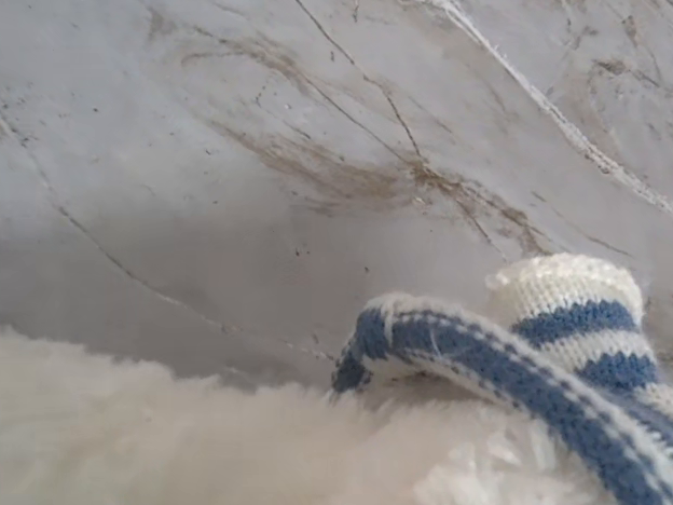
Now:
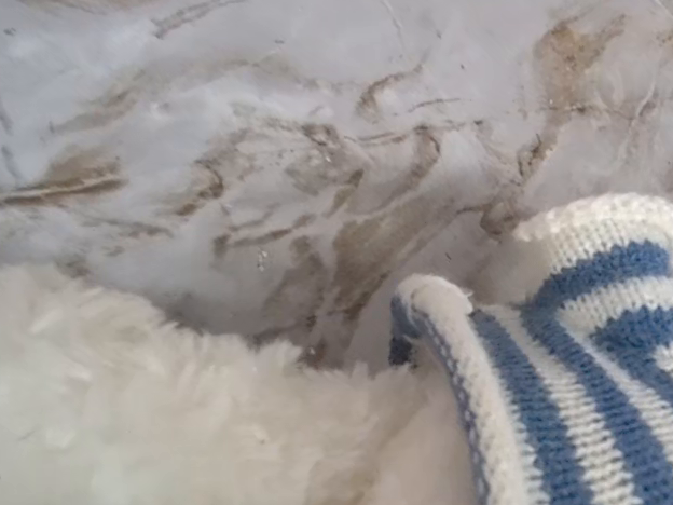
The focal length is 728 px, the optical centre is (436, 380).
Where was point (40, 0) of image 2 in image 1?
out of view
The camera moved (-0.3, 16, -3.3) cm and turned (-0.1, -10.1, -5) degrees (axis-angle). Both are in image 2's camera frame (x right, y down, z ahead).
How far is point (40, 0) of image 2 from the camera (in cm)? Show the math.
Same point in image 1: out of view, so can't triangulate
Depth by eye: about 19.8 cm
